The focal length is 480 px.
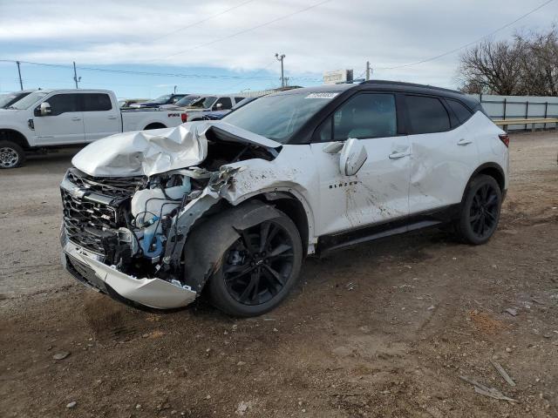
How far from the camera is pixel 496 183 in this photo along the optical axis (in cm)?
566

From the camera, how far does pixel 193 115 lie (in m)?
15.4

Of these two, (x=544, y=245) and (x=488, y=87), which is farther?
(x=488, y=87)

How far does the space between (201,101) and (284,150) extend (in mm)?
16596

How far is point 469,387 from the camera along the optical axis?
9.36ft

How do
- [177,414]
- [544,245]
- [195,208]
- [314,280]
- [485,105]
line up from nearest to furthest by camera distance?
1. [177,414]
2. [195,208]
3. [314,280]
4. [544,245]
5. [485,105]

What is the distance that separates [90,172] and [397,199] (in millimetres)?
2711

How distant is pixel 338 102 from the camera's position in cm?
420

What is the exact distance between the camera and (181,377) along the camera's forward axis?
297cm

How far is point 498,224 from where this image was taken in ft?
20.7

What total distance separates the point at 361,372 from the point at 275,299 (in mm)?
985

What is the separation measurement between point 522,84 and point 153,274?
49.4 m

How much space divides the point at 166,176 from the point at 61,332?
1.42 metres

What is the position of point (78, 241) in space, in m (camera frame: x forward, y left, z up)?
(3.69, 1.54, -0.25)

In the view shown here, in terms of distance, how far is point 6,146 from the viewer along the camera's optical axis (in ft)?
40.2

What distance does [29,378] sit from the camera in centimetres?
298

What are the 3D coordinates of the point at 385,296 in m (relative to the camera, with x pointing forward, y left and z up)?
(4.19, -0.93, -0.77)

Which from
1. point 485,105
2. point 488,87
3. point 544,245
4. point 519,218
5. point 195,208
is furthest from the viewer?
point 488,87

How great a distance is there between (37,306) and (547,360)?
3891 mm

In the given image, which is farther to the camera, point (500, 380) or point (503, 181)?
point (503, 181)

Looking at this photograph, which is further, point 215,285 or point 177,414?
point 215,285

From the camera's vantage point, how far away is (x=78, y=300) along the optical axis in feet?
13.5

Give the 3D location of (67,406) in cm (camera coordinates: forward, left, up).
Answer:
(270, 119, -111)
